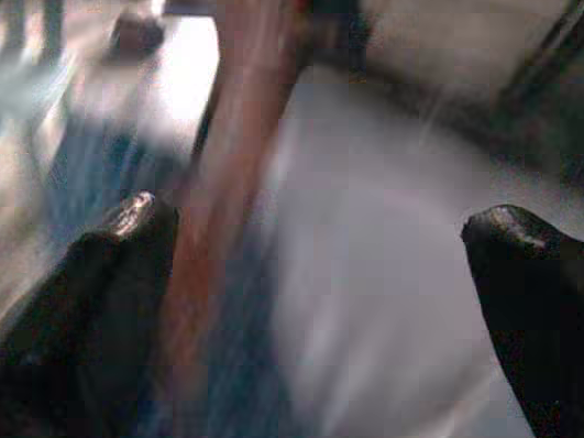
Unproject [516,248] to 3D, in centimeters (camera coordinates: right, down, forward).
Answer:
(4.2, 0.5, 8.5)

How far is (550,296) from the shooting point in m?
0.076

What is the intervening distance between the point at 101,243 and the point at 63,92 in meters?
1.079

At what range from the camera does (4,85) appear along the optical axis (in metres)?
0.910

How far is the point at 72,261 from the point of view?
0.068 metres

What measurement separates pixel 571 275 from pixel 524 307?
10 mm

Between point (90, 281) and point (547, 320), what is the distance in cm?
7.3

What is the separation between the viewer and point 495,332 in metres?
0.089

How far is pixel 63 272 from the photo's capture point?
0.066 m

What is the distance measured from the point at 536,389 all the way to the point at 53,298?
0.077m

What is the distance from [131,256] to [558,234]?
77 millimetres

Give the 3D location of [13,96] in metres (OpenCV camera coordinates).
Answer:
(-0.573, -0.252, 0.890)

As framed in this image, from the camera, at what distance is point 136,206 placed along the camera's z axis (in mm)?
88

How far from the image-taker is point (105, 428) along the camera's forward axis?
0.223ft

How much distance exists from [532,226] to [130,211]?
0.254 feet

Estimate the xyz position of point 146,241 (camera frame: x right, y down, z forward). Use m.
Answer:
(-0.027, 0.004, 0.083)

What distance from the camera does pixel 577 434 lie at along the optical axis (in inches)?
2.59

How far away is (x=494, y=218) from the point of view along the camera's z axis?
8.9 centimetres
